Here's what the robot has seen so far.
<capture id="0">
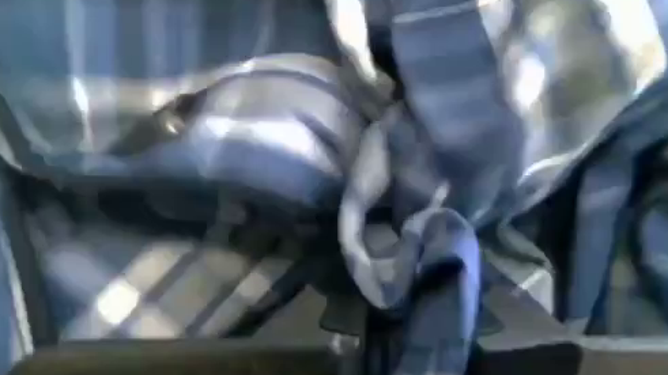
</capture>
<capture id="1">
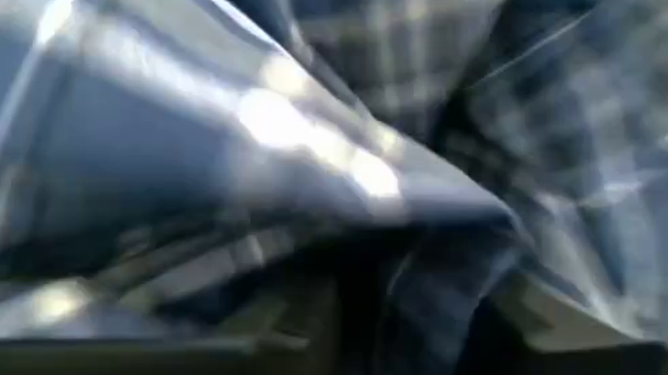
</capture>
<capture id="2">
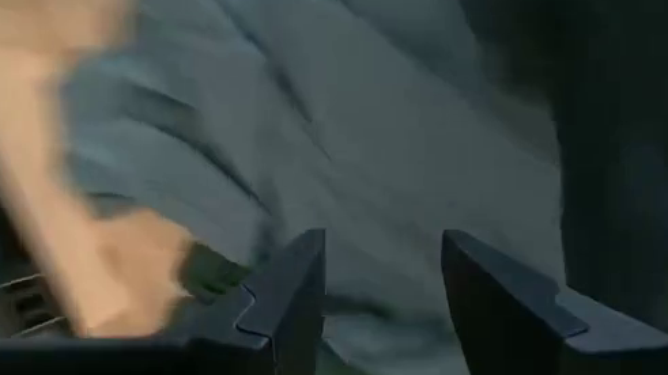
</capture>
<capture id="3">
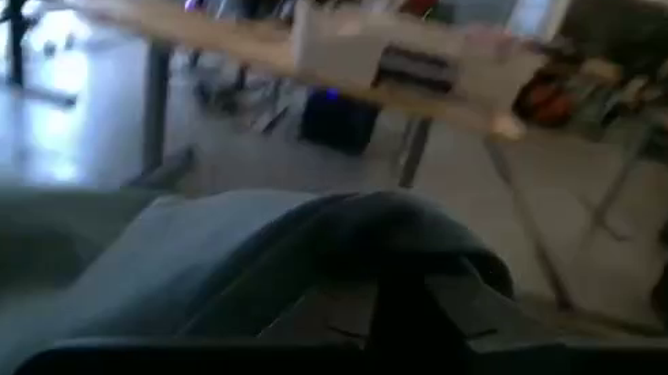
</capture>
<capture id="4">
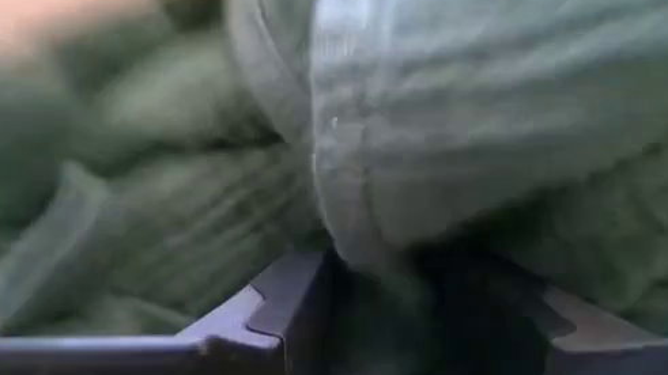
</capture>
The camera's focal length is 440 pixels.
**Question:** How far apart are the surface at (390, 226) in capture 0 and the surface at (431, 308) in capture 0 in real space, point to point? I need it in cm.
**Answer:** Best guess: 2.5 centimeters.

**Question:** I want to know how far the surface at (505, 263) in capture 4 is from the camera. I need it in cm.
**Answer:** I'd estimate 8.3 centimeters.

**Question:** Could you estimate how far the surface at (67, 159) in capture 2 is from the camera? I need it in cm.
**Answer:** That's 38.2 centimeters.

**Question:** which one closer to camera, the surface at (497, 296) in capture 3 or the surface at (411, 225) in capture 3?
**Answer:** That's the surface at (497, 296) in capture 3.

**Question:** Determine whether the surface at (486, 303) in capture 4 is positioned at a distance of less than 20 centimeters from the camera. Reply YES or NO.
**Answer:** YES

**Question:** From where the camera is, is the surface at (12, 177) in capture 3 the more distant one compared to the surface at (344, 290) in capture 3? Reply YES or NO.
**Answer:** YES

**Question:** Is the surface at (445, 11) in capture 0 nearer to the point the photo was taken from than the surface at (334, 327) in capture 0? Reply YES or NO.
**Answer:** NO

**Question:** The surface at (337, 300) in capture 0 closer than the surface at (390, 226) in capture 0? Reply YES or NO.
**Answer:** YES

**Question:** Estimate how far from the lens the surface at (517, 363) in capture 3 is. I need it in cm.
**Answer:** Maybe 4.6 centimeters.

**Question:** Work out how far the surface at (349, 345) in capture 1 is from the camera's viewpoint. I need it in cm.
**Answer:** It's 8.9 centimeters away.

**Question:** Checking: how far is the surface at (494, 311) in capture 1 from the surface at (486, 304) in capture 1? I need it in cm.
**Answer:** Looks like 0.3 centimeters.

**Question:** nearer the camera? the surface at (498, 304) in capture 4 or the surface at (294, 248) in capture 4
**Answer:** Going with the surface at (498, 304) in capture 4.

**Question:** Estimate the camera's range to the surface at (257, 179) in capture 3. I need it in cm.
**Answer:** 213.3 centimeters from the camera.

